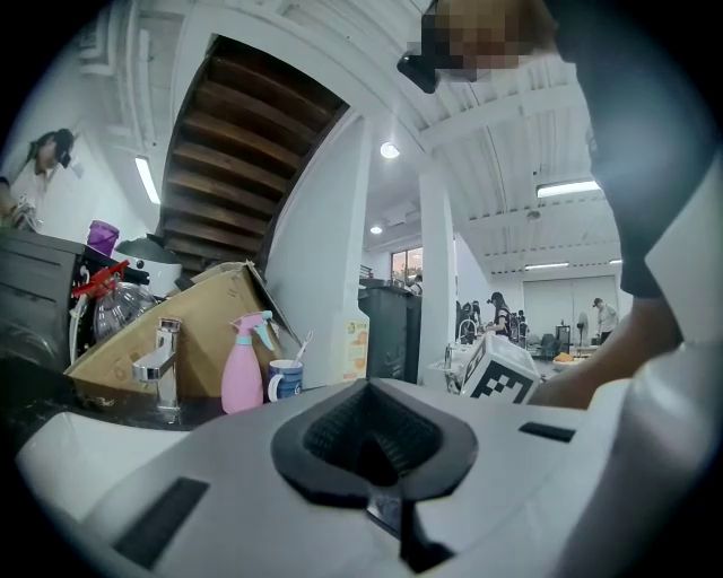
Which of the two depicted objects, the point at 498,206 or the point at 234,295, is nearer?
the point at 234,295

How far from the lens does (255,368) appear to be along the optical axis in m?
0.280

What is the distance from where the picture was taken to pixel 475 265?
16.137ft

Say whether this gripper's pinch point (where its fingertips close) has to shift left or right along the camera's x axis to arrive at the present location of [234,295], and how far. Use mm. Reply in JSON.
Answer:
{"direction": "left", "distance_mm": 262}

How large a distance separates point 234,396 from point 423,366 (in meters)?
1.348

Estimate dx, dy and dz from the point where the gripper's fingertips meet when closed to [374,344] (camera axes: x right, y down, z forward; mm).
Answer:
(61, 273, 897)

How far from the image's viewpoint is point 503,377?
129mm

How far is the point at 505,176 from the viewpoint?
1.542 meters

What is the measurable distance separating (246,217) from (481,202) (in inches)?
126.78

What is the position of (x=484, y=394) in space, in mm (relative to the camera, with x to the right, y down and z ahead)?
(121, 104, 134)

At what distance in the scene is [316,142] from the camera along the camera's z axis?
4.016 feet

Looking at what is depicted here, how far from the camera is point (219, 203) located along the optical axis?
135.4 centimetres

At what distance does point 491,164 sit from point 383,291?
2095mm

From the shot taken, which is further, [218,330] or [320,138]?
[320,138]

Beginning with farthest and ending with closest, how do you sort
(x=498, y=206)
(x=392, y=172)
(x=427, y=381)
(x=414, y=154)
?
(x=392, y=172), (x=498, y=206), (x=414, y=154), (x=427, y=381)

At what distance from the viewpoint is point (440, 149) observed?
145.7 cm

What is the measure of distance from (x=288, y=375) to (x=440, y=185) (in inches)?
74.48

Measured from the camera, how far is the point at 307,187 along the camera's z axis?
1553mm

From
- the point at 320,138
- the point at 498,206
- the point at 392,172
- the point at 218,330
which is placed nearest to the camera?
the point at 218,330

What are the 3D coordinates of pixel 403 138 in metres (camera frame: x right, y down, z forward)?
(0.365, -1.376, 1.199)

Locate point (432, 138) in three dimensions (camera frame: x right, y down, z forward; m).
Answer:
(0.663, -1.476, 1.240)

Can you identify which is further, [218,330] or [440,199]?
[440,199]

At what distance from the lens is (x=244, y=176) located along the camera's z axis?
121.3 cm

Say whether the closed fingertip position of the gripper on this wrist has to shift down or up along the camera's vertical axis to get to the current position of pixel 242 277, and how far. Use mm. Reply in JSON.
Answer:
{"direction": "up", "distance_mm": 82}

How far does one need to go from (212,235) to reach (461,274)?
625.2 cm

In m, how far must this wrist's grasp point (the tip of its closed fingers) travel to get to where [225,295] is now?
0.328

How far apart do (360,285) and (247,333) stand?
2.676 feet
